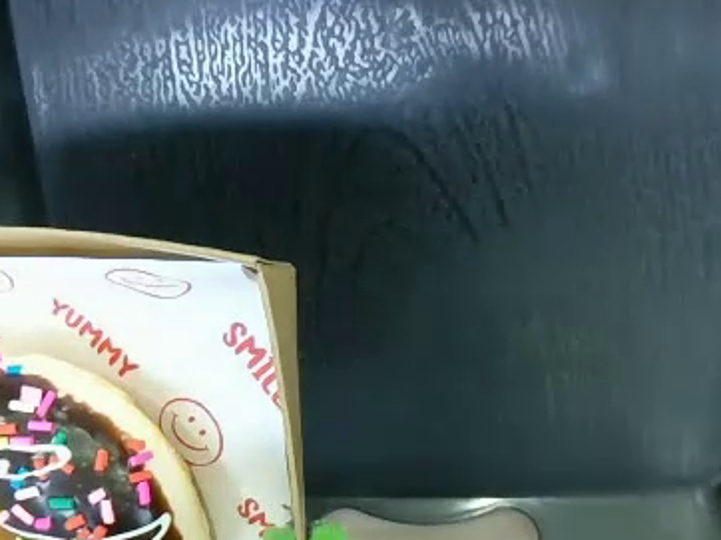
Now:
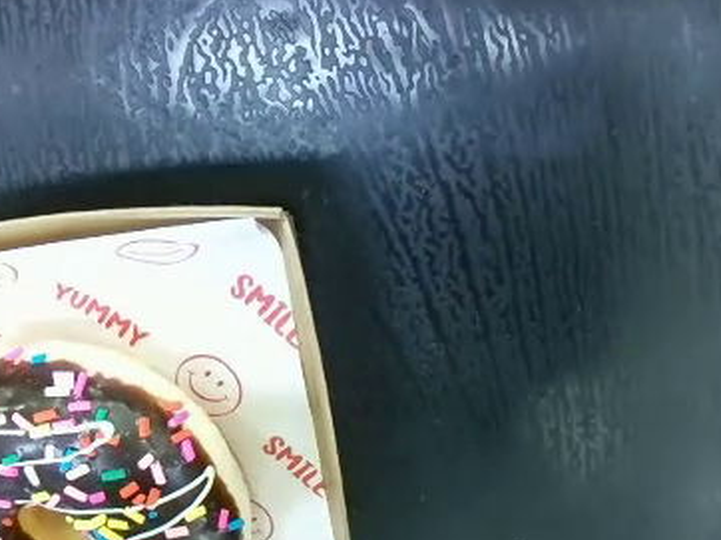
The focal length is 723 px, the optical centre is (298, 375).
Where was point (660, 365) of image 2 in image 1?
[663, 246]
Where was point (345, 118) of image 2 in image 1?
[437, 63]
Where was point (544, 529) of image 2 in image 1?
[582, 385]
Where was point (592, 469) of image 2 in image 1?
[617, 331]
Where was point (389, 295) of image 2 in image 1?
[466, 194]
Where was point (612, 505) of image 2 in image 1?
[633, 362]
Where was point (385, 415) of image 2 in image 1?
[461, 290]
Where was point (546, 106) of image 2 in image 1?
[577, 56]
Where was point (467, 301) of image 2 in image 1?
[523, 198]
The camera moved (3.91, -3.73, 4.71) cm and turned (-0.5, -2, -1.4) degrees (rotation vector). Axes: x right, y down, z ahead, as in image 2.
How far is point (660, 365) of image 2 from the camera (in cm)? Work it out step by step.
In image 1: (663, 246)
Lens distortion: too large to triangulate
Estimated depth ≈ 15.3 cm
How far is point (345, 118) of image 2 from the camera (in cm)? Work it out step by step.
In image 1: (437, 63)
Lens distortion: too large to triangulate
Estimated depth ≈ 14.2 cm
